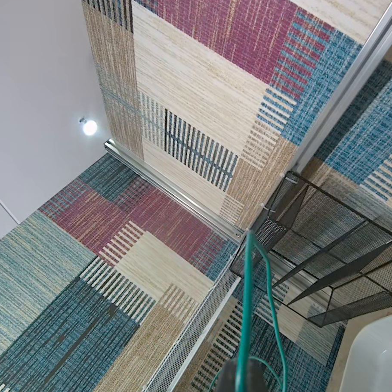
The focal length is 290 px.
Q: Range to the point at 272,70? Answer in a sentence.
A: The camera depth at the point at 272,70 is 0.515 meters.
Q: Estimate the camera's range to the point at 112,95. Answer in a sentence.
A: From where the picture was taken, the point at 112,95 is about 0.858 meters away.
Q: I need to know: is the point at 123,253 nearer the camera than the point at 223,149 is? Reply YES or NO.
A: NO
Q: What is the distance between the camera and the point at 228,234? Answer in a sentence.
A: From where the picture was taken, the point at 228,234 is about 0.949 meters away.
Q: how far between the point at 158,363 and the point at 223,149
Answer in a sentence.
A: In the real scene, the point at 158,363 and the point at 223,149 are separated by 0.545 meters, point to point.
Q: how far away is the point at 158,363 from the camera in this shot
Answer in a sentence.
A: The distance from the camera to the point at 158,363 comes out to 0.760 meters.
